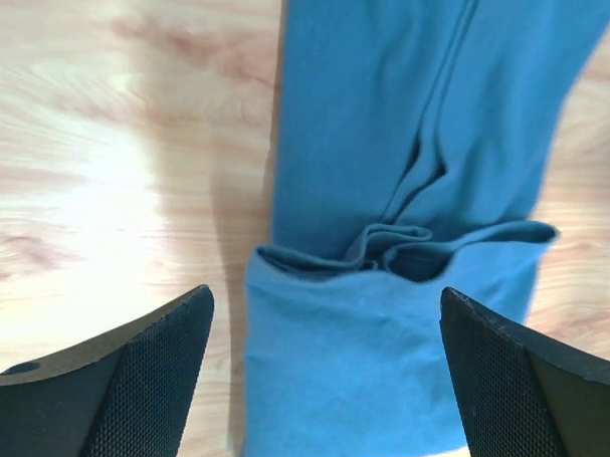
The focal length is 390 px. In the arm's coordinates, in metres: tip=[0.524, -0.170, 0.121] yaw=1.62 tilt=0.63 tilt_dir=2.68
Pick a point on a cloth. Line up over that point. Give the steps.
Cloth: at (418, 110)
Going straight down, the gripper lands at: (291, 253)
Offset right in the image ≈ 0.082 m
Offset up in the image ≈ 0.068 m
Image right, in the arm's axes = (cos(yaw), sin(yaw)) = (cos(1.62), sin(1.62)) = (-0.049, 0.999)
Image up, in the arm's axes = (-sin(yaw), cos(yaw)) = (-0.999, -0.049)
Move = offset right × image right + offset up × image up = 0.082 × (-0.049, 0.999) + 0.068 × (-0.999, -0.049) = (-0.072, 0.079) m
Goal = tip + move = (0.524, -0.170) + (-0.072, 0.079) = (0.452, -0.091) m
Distance to move = √((-0.072)² + 0.079²) = 0.107 m
Already lined up (within 0.02 m)? 0.107 ≥ 0.02, so no
